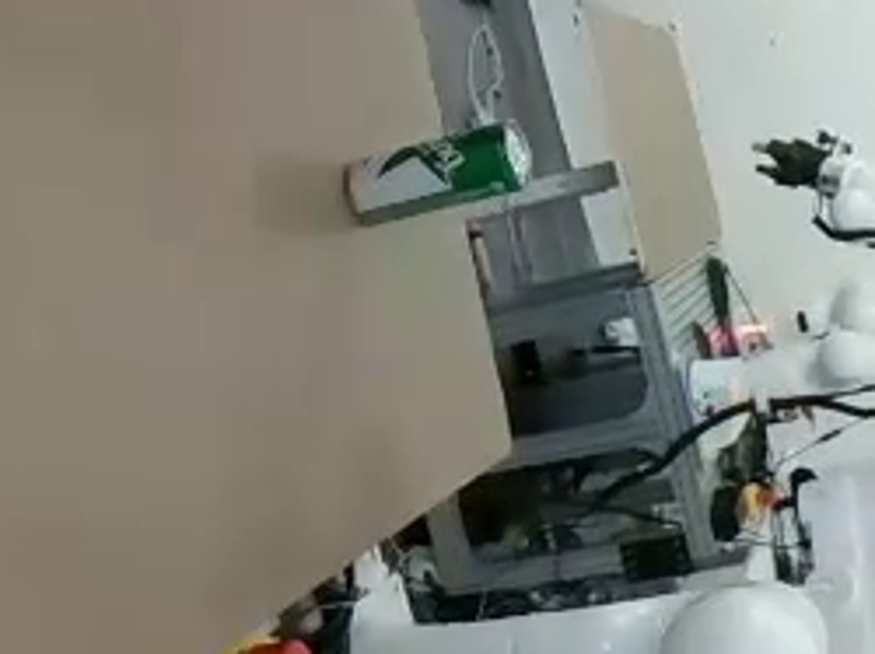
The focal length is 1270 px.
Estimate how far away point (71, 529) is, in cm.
57.2
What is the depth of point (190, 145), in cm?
73.9
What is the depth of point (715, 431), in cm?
270.7
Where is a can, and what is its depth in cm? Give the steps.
Pixel: (470, 166)
Edges: (348, 197), (531, 151)
Span in pixels = √((531 - 348)² + (197 - 151)²) = 189 px
Actual span ≈ 14.3 cm
Depth = focal length × actual span / span in pixels = 1270 × 14.3 / 189 = 96.1 cm
